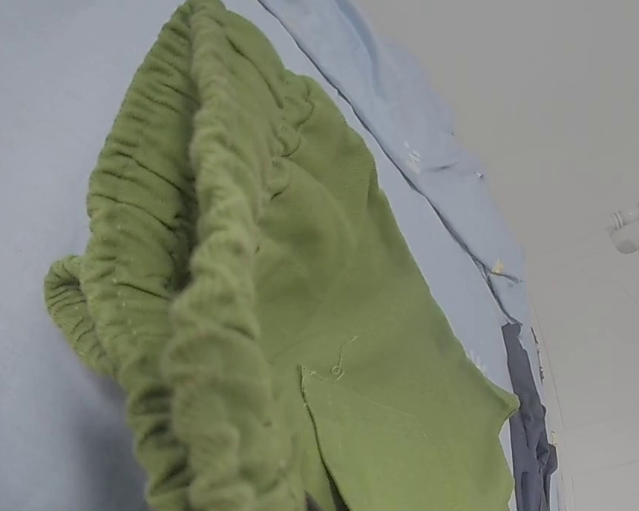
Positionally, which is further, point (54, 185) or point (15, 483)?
point (54, 185)

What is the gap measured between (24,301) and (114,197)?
0.055 meters

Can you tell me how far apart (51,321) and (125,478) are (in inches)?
2.07

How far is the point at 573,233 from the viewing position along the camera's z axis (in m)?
1.309

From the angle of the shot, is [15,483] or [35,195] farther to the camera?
[35,195]

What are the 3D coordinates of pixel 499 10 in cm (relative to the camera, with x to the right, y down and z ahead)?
(66.1, -85.9, 121.3)

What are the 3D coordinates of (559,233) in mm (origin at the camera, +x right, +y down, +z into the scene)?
(894, -94, 1349)

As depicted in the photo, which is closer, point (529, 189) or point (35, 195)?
point (35, 195)

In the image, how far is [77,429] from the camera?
0.087 meters

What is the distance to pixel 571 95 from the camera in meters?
1.400

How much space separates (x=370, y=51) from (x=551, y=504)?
968mm

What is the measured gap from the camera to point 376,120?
49.3cm

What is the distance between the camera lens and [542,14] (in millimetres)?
1229

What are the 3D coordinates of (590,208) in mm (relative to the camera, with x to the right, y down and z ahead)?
(1018, -190, 1327)

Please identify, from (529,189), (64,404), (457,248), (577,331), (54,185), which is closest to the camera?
(64,404)

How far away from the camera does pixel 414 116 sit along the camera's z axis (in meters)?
0.546

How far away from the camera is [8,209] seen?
3.72 inches

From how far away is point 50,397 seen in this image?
0.084 meters

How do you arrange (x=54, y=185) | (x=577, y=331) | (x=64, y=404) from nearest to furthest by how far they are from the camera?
(x=64, y=404), (x=54, y=185), (x=577, y=331)

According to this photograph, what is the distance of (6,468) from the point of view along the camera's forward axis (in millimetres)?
66

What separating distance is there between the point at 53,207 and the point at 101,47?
10.2 cm

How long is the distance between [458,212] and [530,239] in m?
0.983

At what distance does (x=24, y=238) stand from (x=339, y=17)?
0.498 meters
